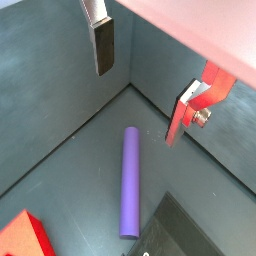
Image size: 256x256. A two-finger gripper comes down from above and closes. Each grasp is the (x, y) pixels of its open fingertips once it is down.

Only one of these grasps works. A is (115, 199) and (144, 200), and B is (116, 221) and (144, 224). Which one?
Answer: A

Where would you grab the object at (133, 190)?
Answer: [[116, 178], [144, 180]]

